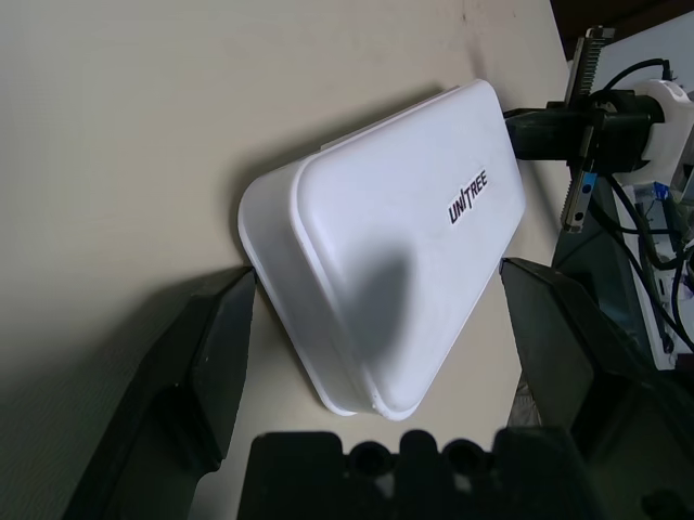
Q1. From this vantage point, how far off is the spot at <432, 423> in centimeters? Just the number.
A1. 20.2

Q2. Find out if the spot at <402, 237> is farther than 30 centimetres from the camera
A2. No

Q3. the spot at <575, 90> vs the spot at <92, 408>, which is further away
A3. spot at <575, 90>

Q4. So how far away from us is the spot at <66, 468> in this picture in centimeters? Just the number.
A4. 8.9

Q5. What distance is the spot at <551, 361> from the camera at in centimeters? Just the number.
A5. 9.4

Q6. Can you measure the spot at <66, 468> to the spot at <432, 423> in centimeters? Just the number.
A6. 15.4

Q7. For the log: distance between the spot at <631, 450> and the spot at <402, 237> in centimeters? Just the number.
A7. 9.2

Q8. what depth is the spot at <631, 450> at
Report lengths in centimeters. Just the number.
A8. 7.1

